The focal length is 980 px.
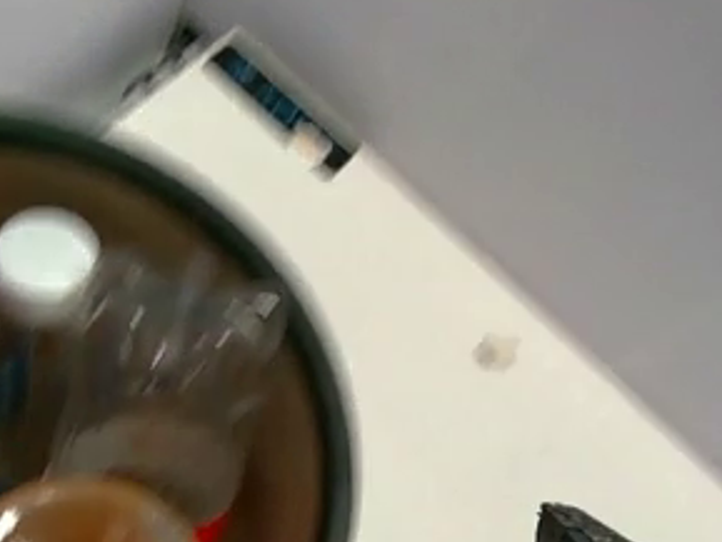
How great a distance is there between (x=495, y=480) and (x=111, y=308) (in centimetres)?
35.5

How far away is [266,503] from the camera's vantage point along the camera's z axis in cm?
30.7

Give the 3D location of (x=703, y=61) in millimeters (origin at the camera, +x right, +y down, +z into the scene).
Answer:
(166, -100, 506)

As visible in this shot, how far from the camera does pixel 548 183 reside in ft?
1.967

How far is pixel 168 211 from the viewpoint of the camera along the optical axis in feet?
0.976

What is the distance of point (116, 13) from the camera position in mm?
581

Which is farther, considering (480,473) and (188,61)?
(188,61)

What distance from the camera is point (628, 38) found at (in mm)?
520

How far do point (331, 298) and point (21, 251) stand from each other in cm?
33.8

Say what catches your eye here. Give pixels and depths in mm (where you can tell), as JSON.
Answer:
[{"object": "bin", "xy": [328, 455], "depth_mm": 297}, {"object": "clear bottle", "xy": [138, 365]}]

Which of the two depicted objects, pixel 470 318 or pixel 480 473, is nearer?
pixel 480 473

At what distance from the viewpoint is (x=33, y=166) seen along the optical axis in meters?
0.293

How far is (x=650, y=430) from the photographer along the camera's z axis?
0.655 meters

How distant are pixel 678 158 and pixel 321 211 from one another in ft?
0.693

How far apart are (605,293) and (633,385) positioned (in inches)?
2.96

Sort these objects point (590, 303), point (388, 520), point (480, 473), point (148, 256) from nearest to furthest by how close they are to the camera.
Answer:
point (148, 256)
point (388, 520)
point (480, 473)
point (590, 303)

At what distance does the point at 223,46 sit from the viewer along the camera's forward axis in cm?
65.7

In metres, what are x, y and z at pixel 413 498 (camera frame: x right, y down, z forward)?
(0.030, 0.131, 0.558)
